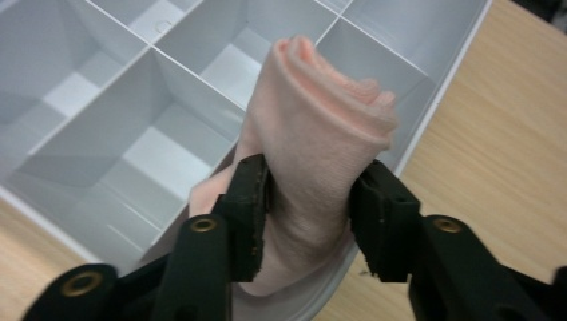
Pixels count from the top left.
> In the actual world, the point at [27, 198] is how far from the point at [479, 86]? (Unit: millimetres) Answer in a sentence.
Between the point at [27, 198] and the point at [479, 86], the distance is 294 millimetres.
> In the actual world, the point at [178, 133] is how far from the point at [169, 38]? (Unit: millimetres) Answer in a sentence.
Between the point at [178, 133] and the point at [169, 38], the distance is 59 millimetres.
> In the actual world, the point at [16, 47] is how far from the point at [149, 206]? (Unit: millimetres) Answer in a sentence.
Between the point at [16, 47] and the point at [149, 206], the distance is 104 millimetres.
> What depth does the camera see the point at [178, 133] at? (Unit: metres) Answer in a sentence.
In this image, the depth of the point at [178, 133] is roughly 0.18 metres.
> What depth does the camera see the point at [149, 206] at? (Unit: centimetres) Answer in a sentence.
From where the picture was taken, the point at [149, 206] is about 17 centimetres away.
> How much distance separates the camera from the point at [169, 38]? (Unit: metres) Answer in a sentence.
Looking through the camera, the point at [169, 38] is about 0.15 metres away.
